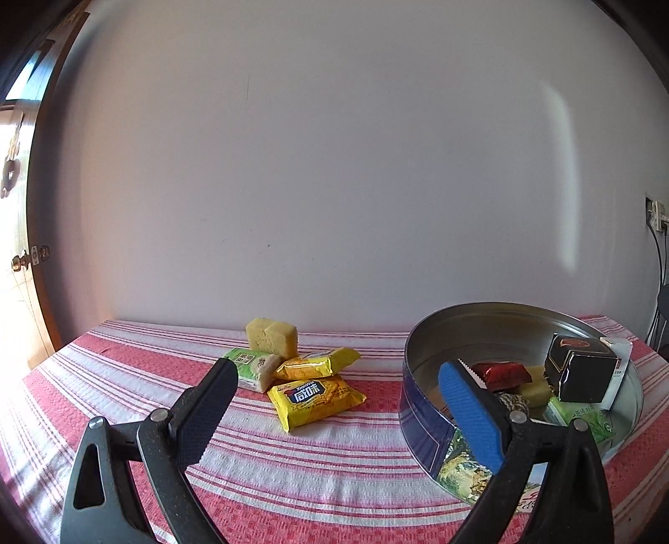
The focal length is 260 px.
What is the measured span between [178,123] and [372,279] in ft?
1.433

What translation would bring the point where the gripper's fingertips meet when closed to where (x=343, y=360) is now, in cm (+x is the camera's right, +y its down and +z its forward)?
(0.7, 4.5, 13.8)

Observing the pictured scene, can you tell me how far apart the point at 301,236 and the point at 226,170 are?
163 millimetres

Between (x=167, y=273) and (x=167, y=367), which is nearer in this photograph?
(x=167, y=367)

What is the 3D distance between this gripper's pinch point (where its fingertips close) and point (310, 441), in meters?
0.129

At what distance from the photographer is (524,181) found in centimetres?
30.7

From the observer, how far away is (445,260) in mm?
361

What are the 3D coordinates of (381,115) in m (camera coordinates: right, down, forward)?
(0.063, -0.239, 0.305)

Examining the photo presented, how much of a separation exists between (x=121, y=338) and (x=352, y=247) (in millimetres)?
482

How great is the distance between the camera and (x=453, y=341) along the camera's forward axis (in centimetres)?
30.3

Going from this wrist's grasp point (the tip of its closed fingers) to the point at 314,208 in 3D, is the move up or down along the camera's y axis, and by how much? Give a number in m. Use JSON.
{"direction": "up", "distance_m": 0.144}

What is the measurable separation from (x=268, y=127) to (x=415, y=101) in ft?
0.724

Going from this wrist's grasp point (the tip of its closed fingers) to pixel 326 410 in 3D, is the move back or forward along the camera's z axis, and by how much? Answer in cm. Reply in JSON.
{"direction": "forward", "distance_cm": 9.7}

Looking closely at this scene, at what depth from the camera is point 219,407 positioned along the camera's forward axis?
0.277 feet

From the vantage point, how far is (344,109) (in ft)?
1.007

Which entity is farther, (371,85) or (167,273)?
(167,273)

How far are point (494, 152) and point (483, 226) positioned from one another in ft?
0.392

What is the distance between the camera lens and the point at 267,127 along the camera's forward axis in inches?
12.77

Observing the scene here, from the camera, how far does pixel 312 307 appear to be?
404 millimetres

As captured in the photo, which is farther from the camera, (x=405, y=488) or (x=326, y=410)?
(x=326, y=410)

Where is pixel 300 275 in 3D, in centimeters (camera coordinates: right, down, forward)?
(-5.6, -1.5, 39.1)

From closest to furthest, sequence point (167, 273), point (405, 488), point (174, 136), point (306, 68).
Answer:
point (405, 488), point (306, 68), point (174, 136), point (167, 273)

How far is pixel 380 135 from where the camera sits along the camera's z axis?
31.5cm

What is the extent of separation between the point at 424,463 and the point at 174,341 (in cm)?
41.4

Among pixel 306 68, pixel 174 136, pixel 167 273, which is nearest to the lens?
pixel 306 68

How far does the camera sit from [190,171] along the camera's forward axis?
0.355 meters

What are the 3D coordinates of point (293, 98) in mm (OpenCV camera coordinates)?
(-64, -276, 306)
